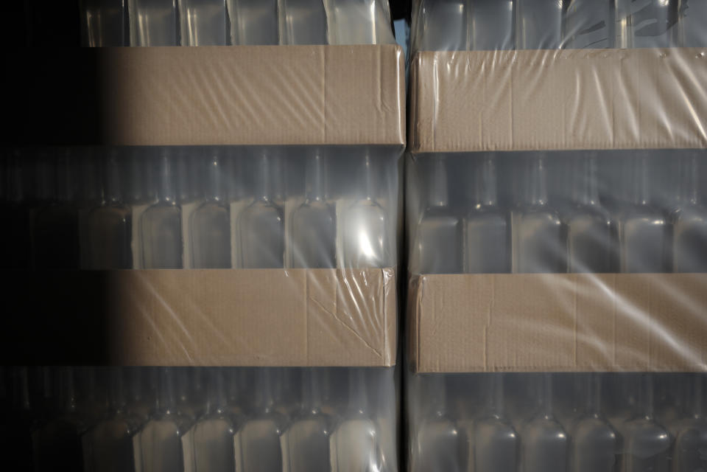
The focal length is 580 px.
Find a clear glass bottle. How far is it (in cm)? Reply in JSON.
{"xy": [485, 223], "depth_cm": 87.5}
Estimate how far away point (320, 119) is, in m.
0.823
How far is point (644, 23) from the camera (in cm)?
86.3
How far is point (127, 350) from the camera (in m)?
0.837
